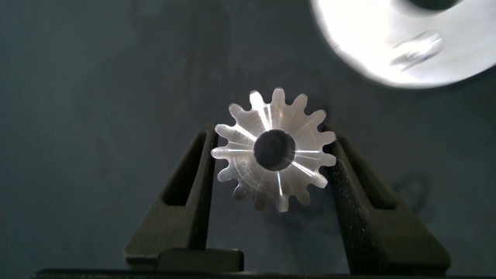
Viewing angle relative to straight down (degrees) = 6
